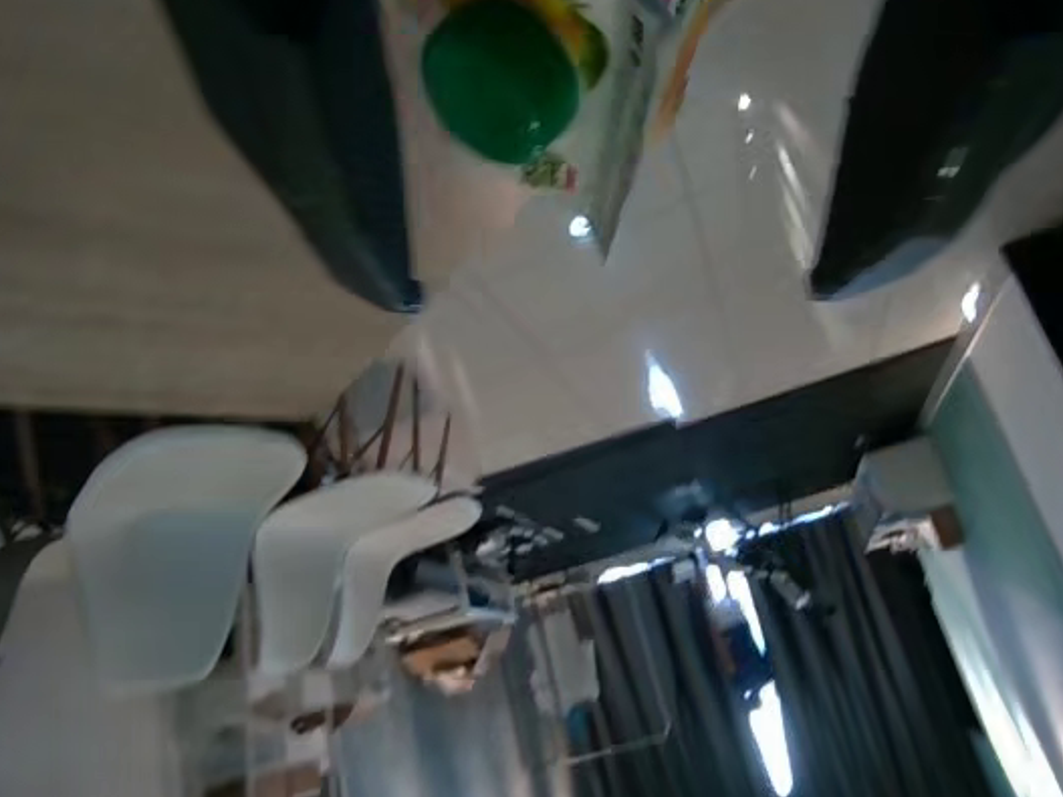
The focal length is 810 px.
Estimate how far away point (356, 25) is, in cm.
7.9
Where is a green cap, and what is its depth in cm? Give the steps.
Location: (499, 75)
Opposite edges: (441, 22), (555, 136)
Span in pixels = √((555 − 441)² + (136 − 22)²) = 161 px
Physical span ≈ 2.9 cm
Distance = focal length × physical span / span in pixels = 810 × 2.9 / 161 = 14.6 cm
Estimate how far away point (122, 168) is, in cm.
43.5
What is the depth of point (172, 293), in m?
0.55
